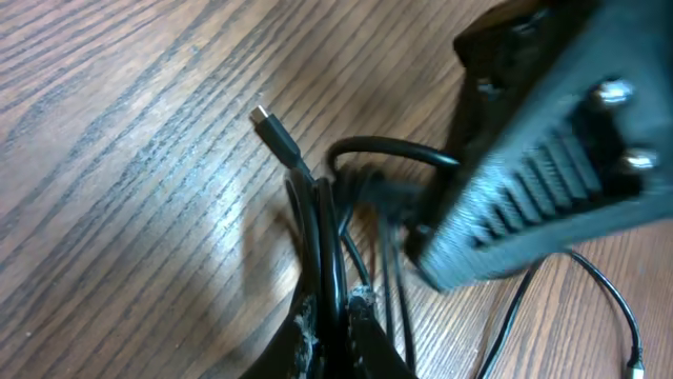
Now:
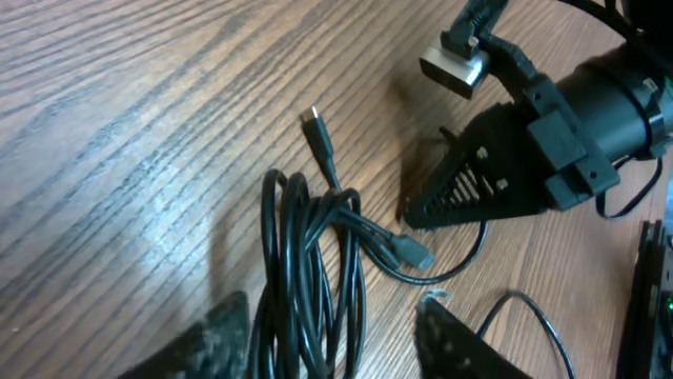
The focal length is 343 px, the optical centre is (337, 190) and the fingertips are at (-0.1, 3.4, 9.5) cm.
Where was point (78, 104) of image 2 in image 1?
[65, 98]
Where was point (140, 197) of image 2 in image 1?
[140, 191]
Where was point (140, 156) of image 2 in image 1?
[136, 148]
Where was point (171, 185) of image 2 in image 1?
[172, 176]
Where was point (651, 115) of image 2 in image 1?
out of view
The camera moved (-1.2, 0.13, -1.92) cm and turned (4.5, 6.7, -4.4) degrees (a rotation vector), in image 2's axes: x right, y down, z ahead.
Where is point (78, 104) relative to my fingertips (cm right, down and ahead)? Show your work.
Same point in image 1: (65, 98)
Lens distortion: small
Corrected for the turn = (65, 98) rotated by (-4.5, -6.7, 4.4) degrees = (8, 94)
Disparity in x = 8 - 78 = -70 px
Pixels from centre = 8 - 337 = -329 px
Depth = (focal length * move right - pixels from centre * move ahead) / disparity = (343 * (-1.2) - (-329) * (-1.92)) / (-70) = (-411.6 - 631.68) / (-70) = -1043.28 / (-70) = 14.9 cm
Right of the camera ~ -11.4 cm
Down from the camera ~ -3.8 cm
Offset = (right, down, depth) - fingertips = (-11.4, -3.8, 14.9) - (-0.1, 3.4, 9.5) = (-11.3, -7.2, 5.4) cm
Between the fingers? no
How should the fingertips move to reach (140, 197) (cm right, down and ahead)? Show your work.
Same point in image 1: (140, 191)
Lens distortion: small
Corrected for the turn = (140, 191) rotated by (-4.5, -6.7, 4.4) degrees = (82, 201)
Disparity in x = 82 - 140 = -58 px
Pixels from centre = 82 - 337 = -255 px
Depth = (focal length * move right - pixels from centre * move ahead) / disparity = (343 * (-1.2) - (-255) * (-1.92)) / (-58) = (-411.6 - 489.6) / (-58) = -901.2 / (-58) = 15.5 cm
Right of the camera = (x - centre x) * depth / focal length = (140 - 337) * 15.5 / 343 = -8.9 cm
Down from the camera = (y - centre y) * depth / focal length = (197 - 190) * 15.5 / 343 = 0.3 cm
Offset = (right, down, depth) - fingertips = (-8.9, 0.3, 15.5) - (-0.1, 3.4, 9.5) = (-8.8, -3.1, 6.0) cm
Between the fingers? no
